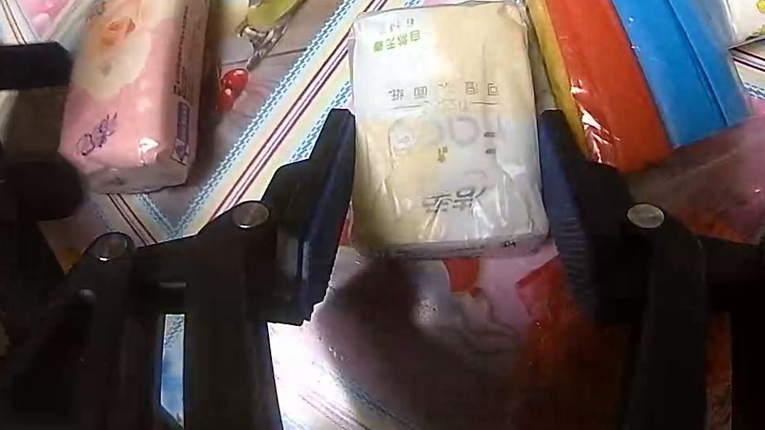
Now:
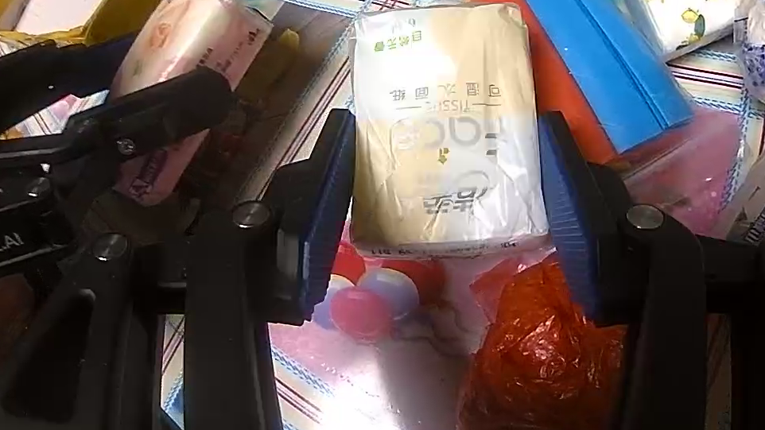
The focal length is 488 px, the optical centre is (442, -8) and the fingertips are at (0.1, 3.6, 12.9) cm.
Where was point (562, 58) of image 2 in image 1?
[626, 30]
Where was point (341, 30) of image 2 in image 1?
out of view
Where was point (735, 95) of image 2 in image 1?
out of view
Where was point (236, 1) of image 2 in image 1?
out of view
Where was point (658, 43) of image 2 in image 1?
[726, 29]
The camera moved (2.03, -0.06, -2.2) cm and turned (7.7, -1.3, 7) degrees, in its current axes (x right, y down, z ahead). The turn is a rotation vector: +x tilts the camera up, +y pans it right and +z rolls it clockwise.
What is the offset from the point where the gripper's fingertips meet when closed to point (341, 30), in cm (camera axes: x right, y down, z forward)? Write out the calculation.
Match in image 1: out of view, so can't triangulate
Depth by eye ≈ 20.1 cm
Right of the camera = (x - centre x) * depth / focal length = (341 - 442) * 20.1 / 488 = -4.2 cm
Down from the camera = (y - centre y) * depth / focal length = (30 - (-8)) * 20.1 / 488 = 1.6 cm
Offset = (right, down, depth) - fingertips = (-4.2, 1.6, 20.1) - (0.1, 3.6, 12.9) = (-4.3, -2.0, 7.2) cm
Between the fingers? no
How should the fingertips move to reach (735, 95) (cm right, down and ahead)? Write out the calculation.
Match in image 1: out of view, so can't triangulate
Depth by eye ≈ 13.5 cm
Right of the camera ≈ 9.5 cm
Down from the camera ≈ 3.4 cm
Offset = (right, down, depth) - fingertips = (9.5, 3.4, 13.5) - (0.1, 3.6, 12.9) = (9.4, -0.2, 0.6) cm
Between the fingers? no
